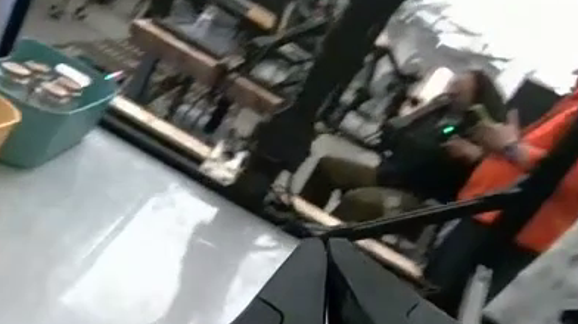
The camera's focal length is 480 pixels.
Prompt: Estimate depth: the spot at (391, 268). I need it in cm. Roughly is fine. Just the number.
Response: 78

Prompt: Going by depth from the camera, is the spot at (114, 128) the nearer one relative to the spot at (149, 44)? (Y/N)
Response: Y.

Prompt: Which one is deeper in the image, the spot at (574, 246) or the spot at (213, 167)?
Response: spot at (574, 246)

Prompt: Determine whether the spot at (478, 311) is located at a distance greater than 130 cm from the camera. (Y/N)
Response: N.

Prompt: Looking at this photo, what's the depth of the spot at (566, 41)? I need it in cm. Roughly is fine. Just the number.
Response: 384

Prompt: Not the pixel distance, the real one: how far is the spot at (391, 268) from the spot at (213, 167)? I need it in cm. Roughly is fine. Just the number.
Response: 33

Prompt: Taking depth into account, what's the distance between the spot at (478, 311) and the spot at (114, 128)? I need it in cm. Roughly is fine. Just the number.
Response: 61

